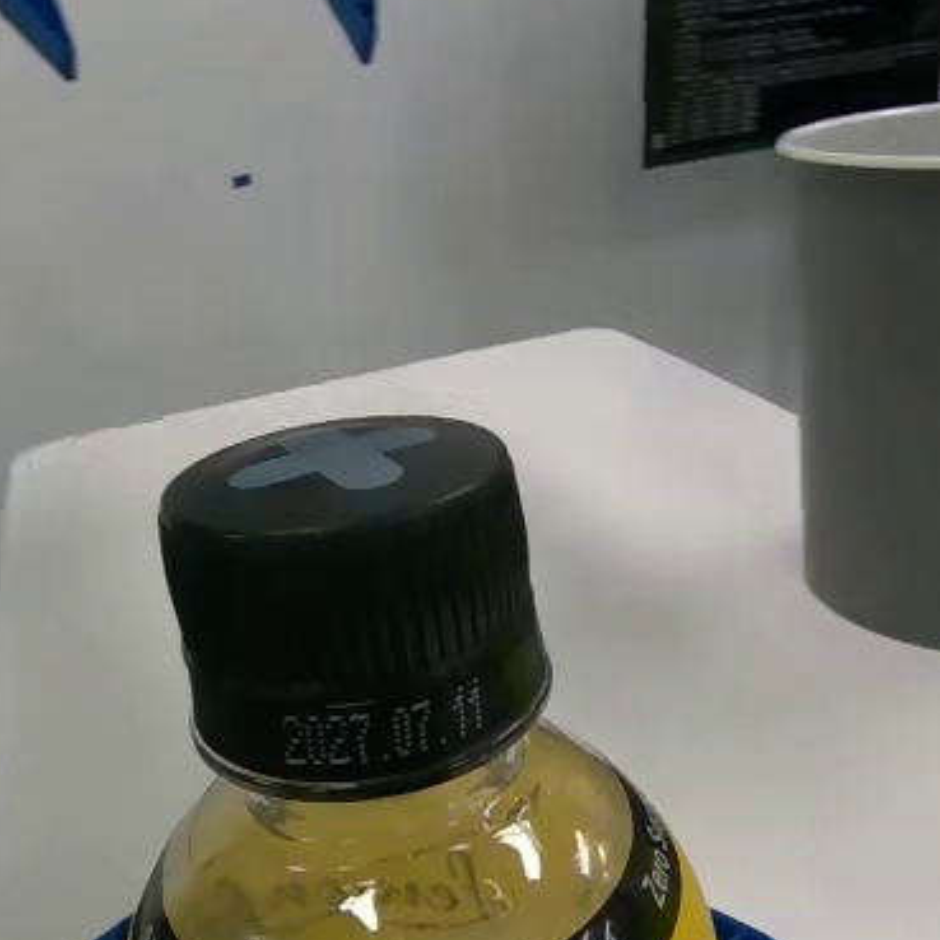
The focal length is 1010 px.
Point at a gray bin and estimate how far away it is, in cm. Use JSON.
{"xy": [931, 350], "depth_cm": 41.4}
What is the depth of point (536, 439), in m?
0.789
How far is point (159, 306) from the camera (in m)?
1.652
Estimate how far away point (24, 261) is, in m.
1.550
